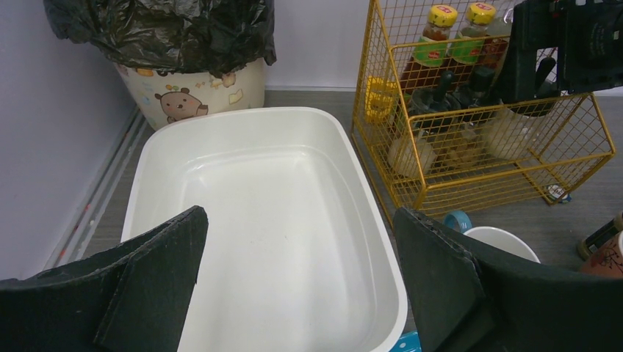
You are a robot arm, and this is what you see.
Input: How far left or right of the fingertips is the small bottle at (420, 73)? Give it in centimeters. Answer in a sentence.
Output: The off-center distance of the small bottle at (420, 73) from the gripper centerline is 14.9 cm right.
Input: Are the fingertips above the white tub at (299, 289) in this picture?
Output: Yes.
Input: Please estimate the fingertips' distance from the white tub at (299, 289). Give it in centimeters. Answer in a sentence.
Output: The separation between the fingertips and the white tub at (299, 289) measures 25.7 cm.
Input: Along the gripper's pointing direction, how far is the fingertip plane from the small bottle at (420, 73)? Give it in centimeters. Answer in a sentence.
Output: Counting only the direction the gripper points, the small bottle at (420, 73) is ahead of the jaw tips by 29.4 cm.
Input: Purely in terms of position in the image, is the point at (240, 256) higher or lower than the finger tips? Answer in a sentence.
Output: The point at (240, 256) is lower in the image.
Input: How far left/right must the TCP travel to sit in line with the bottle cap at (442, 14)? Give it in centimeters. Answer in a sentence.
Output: The left/right gap between the gripper fingers and the bottle cap at (442, 14) measures 15.8 cm right.
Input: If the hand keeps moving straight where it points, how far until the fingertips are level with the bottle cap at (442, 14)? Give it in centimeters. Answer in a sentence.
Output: To be level with the bottle cap at (442, 14), the gripper must still advance 30.0 cm.
